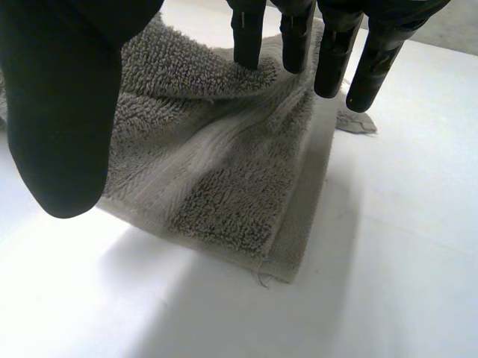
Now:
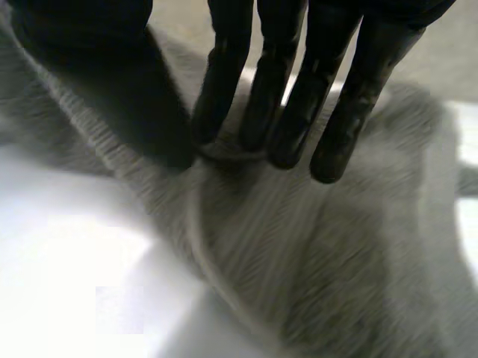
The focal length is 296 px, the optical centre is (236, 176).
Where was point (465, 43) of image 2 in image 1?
out of view
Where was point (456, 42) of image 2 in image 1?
out of view
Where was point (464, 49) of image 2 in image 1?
out of view
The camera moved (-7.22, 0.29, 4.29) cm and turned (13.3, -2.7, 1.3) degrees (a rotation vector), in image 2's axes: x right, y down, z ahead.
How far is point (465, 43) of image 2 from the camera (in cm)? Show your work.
Same point in image 1: out of view, so can't triangulate
Depth by eye: about 51.9 cm
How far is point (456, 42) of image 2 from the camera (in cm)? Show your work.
Same point in image 1: out of view, so can't triangulate
Depth by eye: about 52.3 cm
